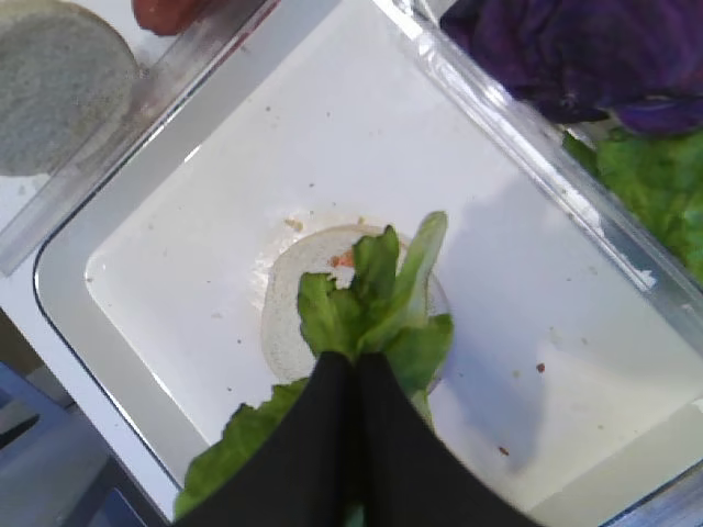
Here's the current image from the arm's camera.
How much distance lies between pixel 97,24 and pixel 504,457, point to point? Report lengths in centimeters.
25.8 centimeters.
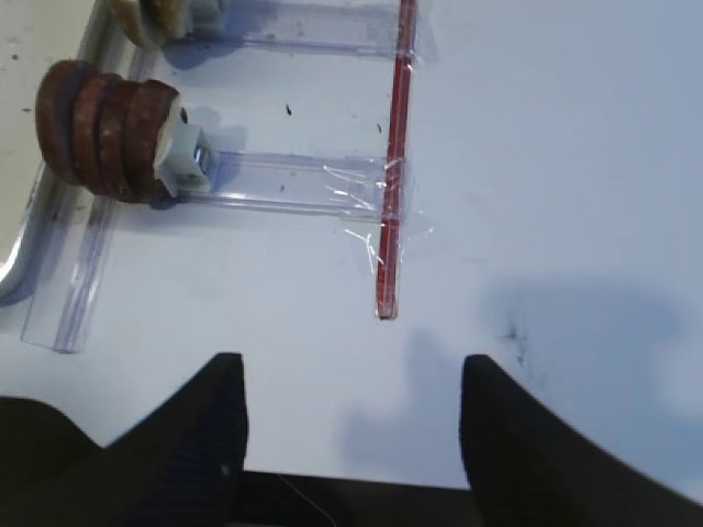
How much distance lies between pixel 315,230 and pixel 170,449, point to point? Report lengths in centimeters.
23.1 centimeters.
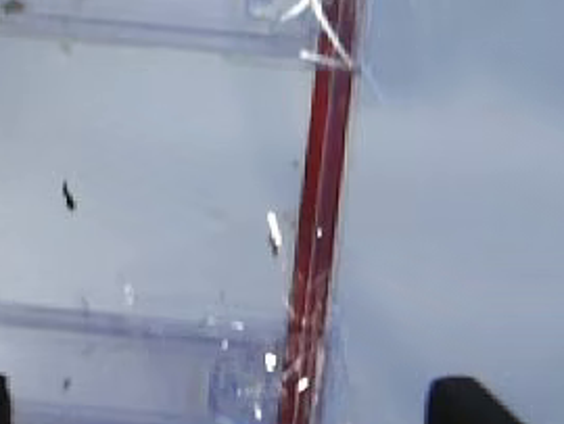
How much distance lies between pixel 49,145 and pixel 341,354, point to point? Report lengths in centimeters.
9.9 centimeters.
